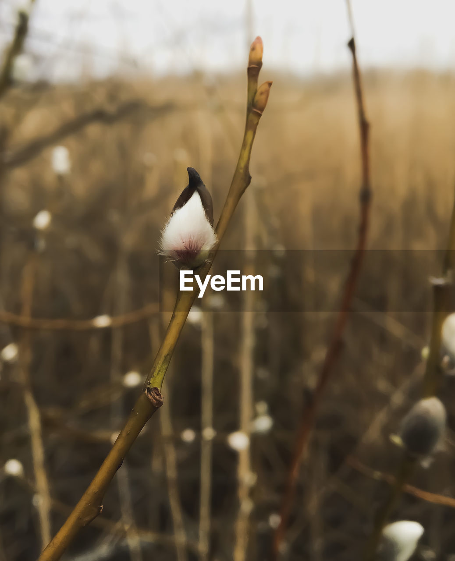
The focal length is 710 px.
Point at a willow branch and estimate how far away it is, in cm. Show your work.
Location: (34, 410)
Opposite edges: (28, 259), (44, 546)
Apparent size = sqrt((44 - 28)^2 + (546 - 259)^2) = 287 px
Actual size: about 10.1 cm
Distance = focal length * actual size / apparent size = 710 * 10.1 / 287 = 25.0 cm
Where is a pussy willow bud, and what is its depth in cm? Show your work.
Location: (190, 226)
Opposite edges: (183, 268), (198, 174)
Apparent size = sqrt((198 - 183)^2 + (268 - 174)^2) = 95 px
Actual size: about 1.8 cm
Distance = focal length * actual size / apparent size = 710 * 1.8 / 95 = 13.5 cm
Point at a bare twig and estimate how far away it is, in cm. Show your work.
Location: (340, 320)
Opposite edges: (277, 555), (352, 41)
Apparent size = sqrt((352 - 277)^2 + (555 - 41)^2) = 519 px
Actual size: about 13.9 cm
Distance = focal length * actual size / apparent size = 710 * 13.9 / 519 = 19.0 cm
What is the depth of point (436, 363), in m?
0.159
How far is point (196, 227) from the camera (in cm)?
13.4
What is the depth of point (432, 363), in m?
0.159
